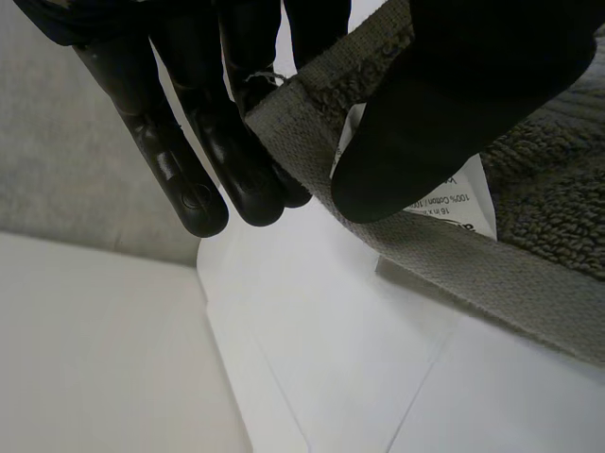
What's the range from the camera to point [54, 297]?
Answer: Looks like 456 millimetres.
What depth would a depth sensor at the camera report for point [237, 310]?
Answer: It's about 457 millimetres away.
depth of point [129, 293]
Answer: It's roughly 530 millimetres from the lens.
